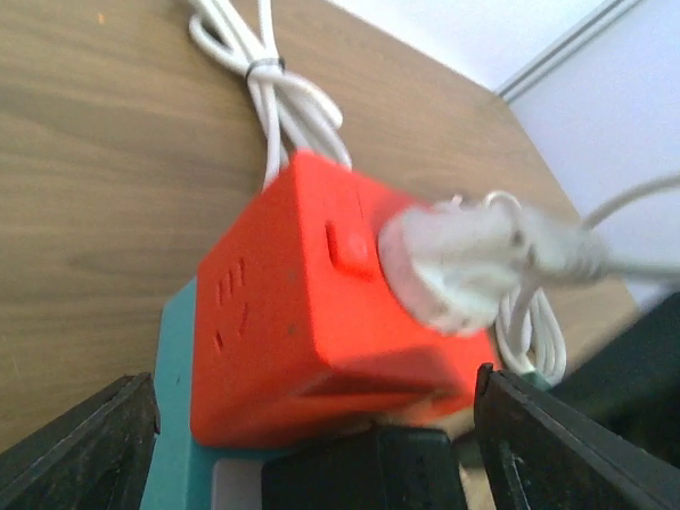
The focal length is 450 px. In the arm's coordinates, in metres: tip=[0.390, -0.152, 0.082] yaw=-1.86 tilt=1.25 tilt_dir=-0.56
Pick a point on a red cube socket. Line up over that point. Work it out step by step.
Red cube socket: pixel (309, 350)
Going straight down, the gripper lands at: (317, 401)
Error right in the image ~ -0.011 m
Error up in the image ~ 0.003 m
Image right, in the arm's axes = (cos(yaw), sin(yaw)) = (cos(-1.86), sin(-1.86)) = (-0.285, -0.958)
Image up, in the arm's axes = (-sin(yaw), cos(yaw)) = (0.958, -0.285)
Move = error right * image right + error up * image up = -0.011 * (-0.285, -0.958) + 0.003 * (0.958, -0.285) = (0.006, 0.010) m
Target = tip + move = (0.390, -0.152) + (0.006, 0.010) = (0.396, -0.142) m
Distance to move = sqrt(0.006**2 + 0.010**2) = 0.012 m
Lined up before the move (within 0.02 m)? 0.012 < 0.02, so yes
